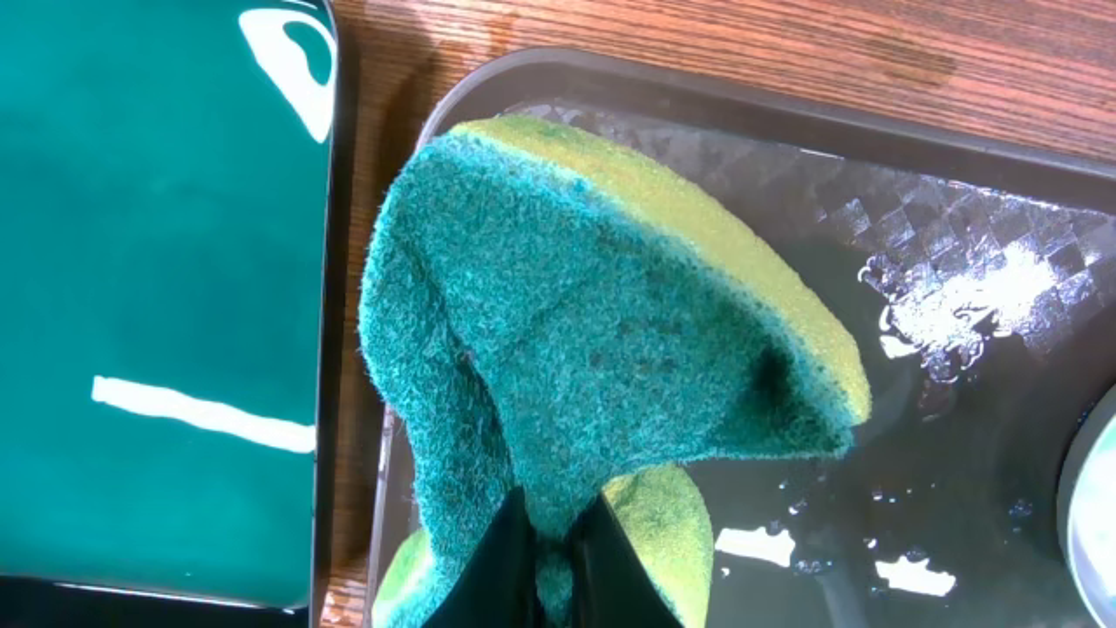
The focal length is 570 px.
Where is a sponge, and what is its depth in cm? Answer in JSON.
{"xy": [602, 341], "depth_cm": 7.5}
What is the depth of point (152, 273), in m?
0.21
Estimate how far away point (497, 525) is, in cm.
7.7
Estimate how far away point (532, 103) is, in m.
0.20
